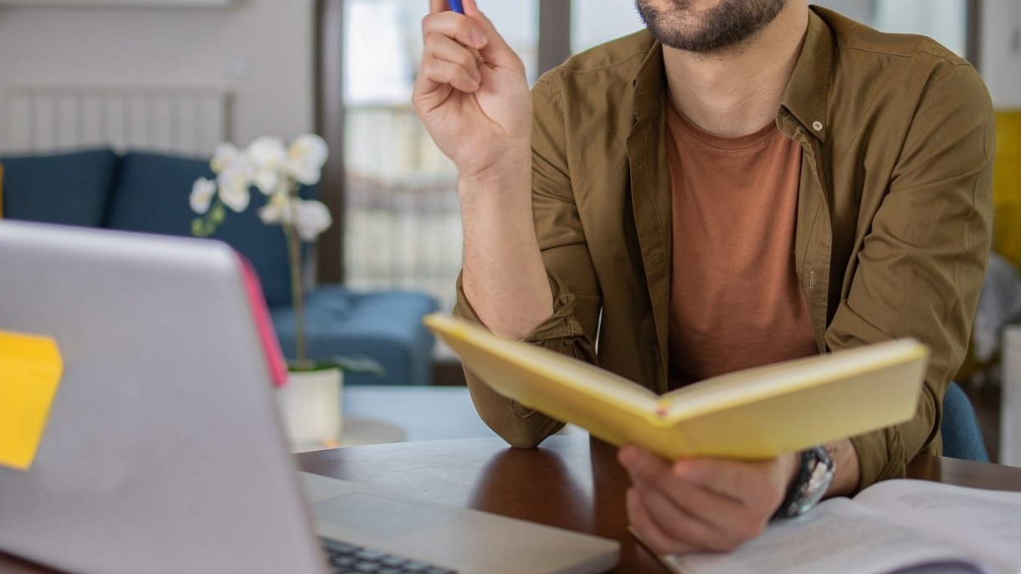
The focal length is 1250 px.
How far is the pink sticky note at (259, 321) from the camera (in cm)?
56.3
